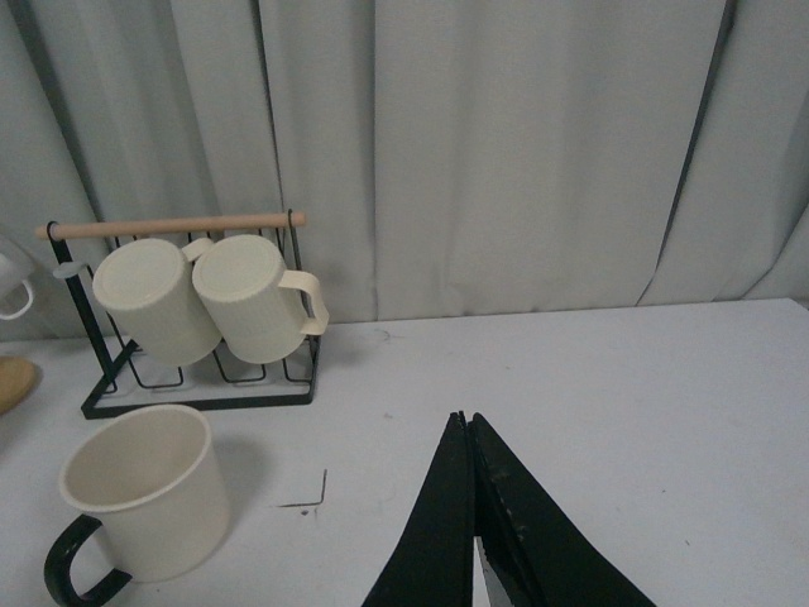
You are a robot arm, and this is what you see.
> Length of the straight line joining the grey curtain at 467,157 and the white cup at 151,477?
They're about 15.8 inches apart.
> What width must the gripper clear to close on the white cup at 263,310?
Something like 3.2 inches.
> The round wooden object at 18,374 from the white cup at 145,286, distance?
Roughly 10.3 inches.
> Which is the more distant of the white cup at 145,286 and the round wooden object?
My answer is the round wooden object.
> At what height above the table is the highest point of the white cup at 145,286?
Its top is 6.7 inches up.
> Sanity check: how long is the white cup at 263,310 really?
That's around 4.6 inches.
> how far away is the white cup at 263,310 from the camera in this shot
16.4 inches, roughly.
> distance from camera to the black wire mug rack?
Somewhere near 19.2 inches.
